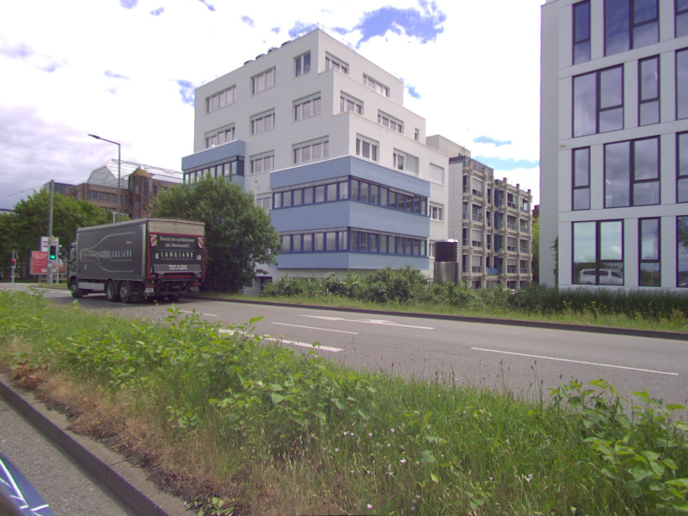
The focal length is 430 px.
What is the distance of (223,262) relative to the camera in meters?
20.7

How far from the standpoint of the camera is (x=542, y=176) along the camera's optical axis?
89.9 feet

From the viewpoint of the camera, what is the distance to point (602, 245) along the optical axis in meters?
19.8

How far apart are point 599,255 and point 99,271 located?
23256mm

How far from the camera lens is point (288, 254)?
115 ft

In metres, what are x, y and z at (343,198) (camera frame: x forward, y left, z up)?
(38.00, 0.06, 5.14)

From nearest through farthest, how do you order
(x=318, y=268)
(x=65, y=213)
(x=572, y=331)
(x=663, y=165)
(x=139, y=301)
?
(x=572, y=331), (x=139, y=301), (x=663, y=165), (x=318, y=268), (x=65, y=213)

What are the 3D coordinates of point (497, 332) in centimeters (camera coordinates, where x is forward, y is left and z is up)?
(972, -348, -164)

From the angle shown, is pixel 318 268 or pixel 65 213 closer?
pixel 318 268

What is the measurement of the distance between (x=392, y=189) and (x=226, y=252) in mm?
17706

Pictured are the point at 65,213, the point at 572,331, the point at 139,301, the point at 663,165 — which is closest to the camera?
the point at 572,331

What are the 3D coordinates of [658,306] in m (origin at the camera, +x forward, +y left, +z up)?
(17.51, -12.87, -1.93)

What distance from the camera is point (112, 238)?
62.1 feet

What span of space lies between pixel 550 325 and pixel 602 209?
12683 mm

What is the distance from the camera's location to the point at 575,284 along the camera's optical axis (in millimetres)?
20746

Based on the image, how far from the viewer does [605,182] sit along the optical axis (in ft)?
66.2

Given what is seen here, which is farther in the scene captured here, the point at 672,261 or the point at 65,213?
the point at 65,213

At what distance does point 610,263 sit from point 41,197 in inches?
3144

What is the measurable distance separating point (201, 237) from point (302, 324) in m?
8.46

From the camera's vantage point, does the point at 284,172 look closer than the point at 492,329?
No

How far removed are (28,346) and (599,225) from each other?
21803 mm

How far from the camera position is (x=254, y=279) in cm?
2224

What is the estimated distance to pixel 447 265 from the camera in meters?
23.4
